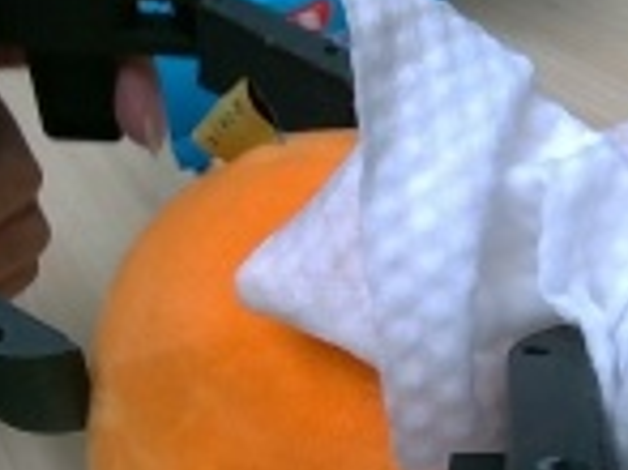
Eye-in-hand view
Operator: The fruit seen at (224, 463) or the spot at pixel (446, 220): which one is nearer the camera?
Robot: The spot at pixel (446, 220) is in front.
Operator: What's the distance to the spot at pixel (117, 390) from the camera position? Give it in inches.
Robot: I'd estimate 5.8 in.
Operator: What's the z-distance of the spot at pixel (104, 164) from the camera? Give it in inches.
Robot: The spot at pixel (104, 164) sits about 16.2 in away.
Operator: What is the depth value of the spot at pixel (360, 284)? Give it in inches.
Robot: I'd say 4.2 in.
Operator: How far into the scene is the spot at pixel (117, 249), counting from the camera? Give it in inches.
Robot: I'd estimate 14.1 in.
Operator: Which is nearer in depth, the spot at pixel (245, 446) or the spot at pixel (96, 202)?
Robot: Pretty sure it's the spot at pixel (245, 446).
